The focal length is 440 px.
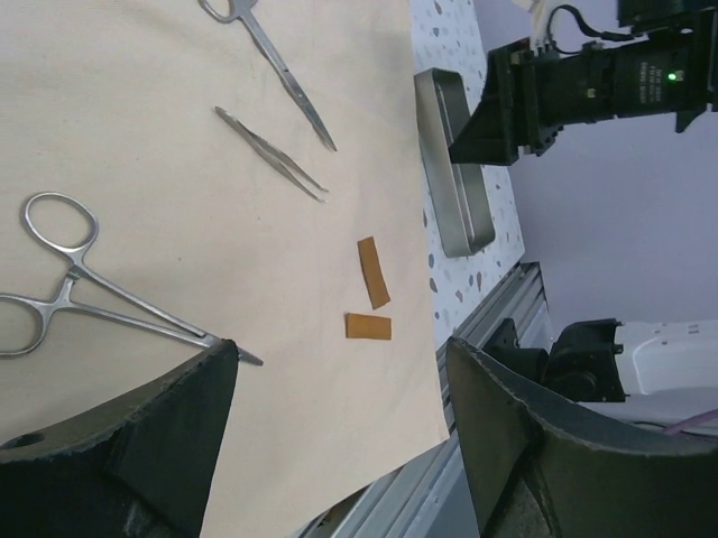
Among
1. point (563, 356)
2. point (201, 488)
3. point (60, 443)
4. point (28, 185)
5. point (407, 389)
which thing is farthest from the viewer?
point (563, 356)

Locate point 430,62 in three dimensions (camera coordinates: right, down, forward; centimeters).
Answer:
(7.4, -24.4, 50.4)

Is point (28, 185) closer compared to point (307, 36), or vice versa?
point (28, 185)

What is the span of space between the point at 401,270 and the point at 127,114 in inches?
9.88

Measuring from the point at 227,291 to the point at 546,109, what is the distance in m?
0.303

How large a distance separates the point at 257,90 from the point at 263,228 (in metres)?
0.090

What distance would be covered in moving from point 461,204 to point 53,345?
443mm

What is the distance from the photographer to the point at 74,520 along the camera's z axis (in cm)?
6.3

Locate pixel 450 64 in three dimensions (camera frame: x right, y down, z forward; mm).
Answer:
(107, -265, 553)

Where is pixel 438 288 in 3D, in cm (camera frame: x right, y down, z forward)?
(7.6, 1.7, 46.3)

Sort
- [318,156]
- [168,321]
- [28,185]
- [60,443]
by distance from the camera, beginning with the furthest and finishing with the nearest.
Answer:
[318,156]
[168,321]
[28,185]
[60,443]

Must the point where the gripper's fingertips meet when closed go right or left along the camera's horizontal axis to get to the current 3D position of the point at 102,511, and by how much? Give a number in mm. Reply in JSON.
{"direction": "left", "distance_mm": 35}

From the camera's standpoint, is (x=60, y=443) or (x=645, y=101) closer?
(x=60, y=443)

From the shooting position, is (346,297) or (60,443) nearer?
(60,443)

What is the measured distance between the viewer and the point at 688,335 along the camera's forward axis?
0.402 m

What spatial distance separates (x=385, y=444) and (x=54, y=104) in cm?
30.8

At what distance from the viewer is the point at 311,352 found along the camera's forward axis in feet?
0.972

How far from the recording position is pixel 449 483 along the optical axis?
43.1 centimetres

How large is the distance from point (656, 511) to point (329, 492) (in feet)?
0.919

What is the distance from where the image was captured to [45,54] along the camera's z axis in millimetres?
185

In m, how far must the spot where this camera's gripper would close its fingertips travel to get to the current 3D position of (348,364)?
0.183

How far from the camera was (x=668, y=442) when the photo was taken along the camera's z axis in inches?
2.56

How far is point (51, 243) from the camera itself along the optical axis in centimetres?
17.9

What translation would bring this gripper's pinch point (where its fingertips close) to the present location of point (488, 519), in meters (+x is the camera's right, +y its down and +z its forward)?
(0.038, 0.035, -0.044)

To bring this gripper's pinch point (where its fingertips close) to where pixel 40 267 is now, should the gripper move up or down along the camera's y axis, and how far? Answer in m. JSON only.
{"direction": "up", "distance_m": 0.027}

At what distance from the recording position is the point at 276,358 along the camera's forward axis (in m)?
0.272

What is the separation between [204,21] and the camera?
25.2 centimetres
